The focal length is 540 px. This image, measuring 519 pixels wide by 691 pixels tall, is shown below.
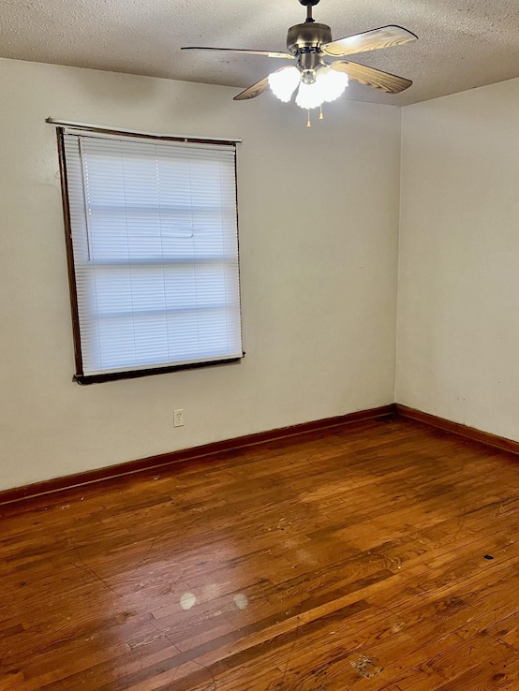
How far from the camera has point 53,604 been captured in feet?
7.62

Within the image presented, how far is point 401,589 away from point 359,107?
3417mm

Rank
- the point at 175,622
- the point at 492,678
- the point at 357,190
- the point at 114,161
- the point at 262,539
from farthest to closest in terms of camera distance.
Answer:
the point at 357,190 → the point at 114,161 → the point at 262,539 → the point at 175,622 → the point at 492,678

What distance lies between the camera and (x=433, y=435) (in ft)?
13.9

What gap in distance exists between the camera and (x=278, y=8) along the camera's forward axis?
2.41m

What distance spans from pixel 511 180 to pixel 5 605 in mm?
3806

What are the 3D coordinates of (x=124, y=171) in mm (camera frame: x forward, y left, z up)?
(3340, 830, 1067)

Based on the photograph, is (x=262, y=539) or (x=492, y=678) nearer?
(x=492, y=678)

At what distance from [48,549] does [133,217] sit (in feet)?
6.45

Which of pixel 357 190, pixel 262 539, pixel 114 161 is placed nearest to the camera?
pixel 262 539

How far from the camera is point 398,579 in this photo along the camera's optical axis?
94.6 inches

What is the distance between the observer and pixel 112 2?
2.31 metres

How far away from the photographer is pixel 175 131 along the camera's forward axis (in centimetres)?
350

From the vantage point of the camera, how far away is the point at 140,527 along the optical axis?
2948mm

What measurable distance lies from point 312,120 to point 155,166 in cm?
129

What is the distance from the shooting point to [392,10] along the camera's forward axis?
2443 millimetres

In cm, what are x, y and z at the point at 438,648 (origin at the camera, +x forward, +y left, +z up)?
(198, -67, -112)

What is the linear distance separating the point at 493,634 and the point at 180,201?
2.90 m

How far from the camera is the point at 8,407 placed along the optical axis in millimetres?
3211

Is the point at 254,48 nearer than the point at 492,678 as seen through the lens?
No

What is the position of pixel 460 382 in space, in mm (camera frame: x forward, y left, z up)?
(4168, -1563, -288)

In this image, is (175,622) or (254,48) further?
(254,48)

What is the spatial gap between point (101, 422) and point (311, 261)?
75.8 inches
